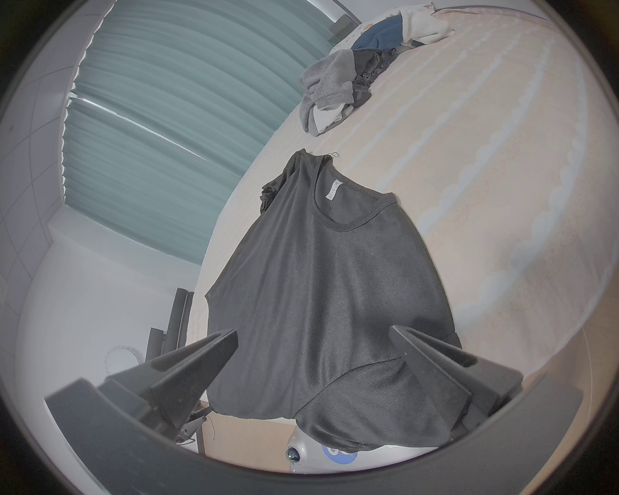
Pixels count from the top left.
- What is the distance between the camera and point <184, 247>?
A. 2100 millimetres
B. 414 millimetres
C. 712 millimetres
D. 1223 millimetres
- A
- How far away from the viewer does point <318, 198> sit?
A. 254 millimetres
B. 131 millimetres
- A
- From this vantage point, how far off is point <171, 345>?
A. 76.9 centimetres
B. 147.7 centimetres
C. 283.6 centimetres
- B
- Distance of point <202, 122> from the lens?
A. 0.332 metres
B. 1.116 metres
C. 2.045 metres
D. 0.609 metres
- B
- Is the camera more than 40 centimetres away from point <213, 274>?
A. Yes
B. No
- A
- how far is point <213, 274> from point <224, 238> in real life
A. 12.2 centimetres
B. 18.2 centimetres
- B
